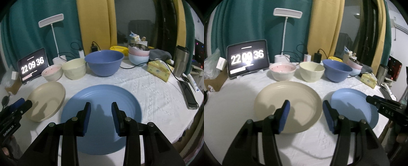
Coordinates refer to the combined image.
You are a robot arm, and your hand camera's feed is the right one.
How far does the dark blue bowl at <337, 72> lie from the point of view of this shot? Approx. 31.2 cm
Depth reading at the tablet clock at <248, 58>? Approx. 30.9 cm
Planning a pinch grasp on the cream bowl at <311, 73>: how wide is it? Approx. 10.5 cm
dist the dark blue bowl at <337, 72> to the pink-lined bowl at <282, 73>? Approx. 22.1 cm
